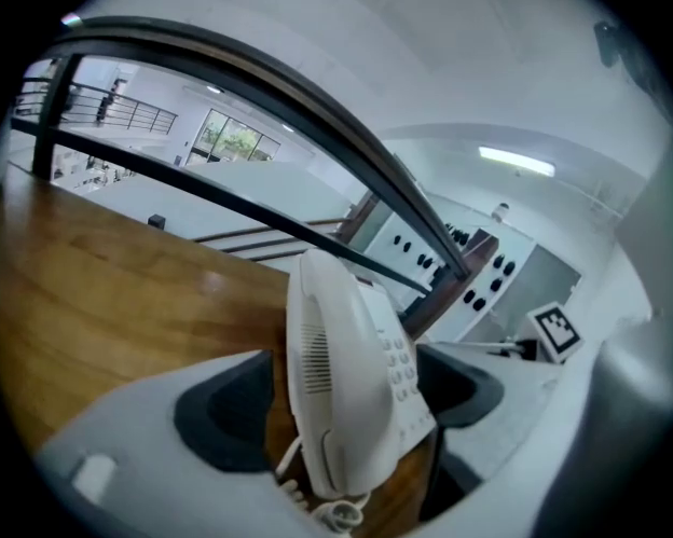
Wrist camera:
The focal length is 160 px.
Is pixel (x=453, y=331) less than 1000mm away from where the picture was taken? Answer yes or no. no
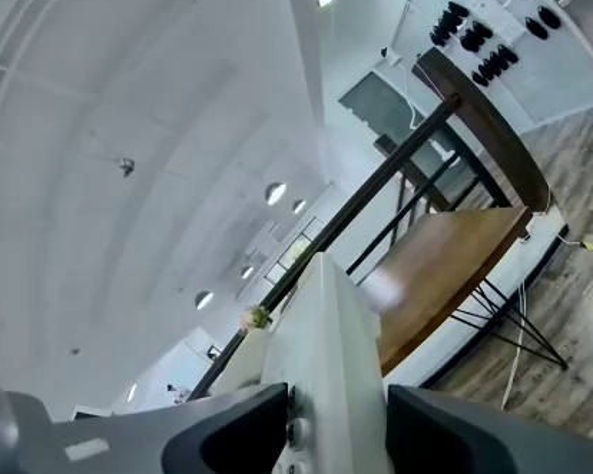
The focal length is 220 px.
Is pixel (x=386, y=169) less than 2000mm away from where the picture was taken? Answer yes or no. yes
